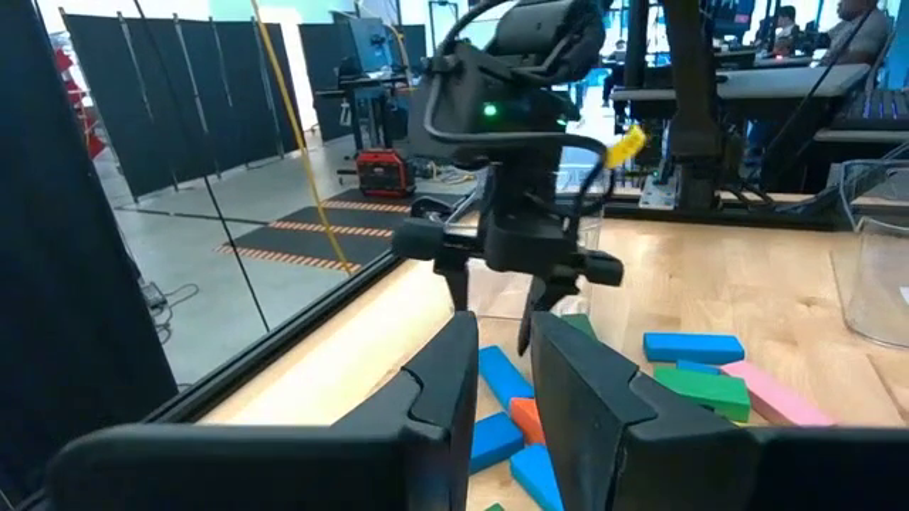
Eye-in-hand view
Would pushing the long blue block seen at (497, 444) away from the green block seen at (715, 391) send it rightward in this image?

no

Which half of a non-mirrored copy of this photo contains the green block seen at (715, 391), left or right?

right

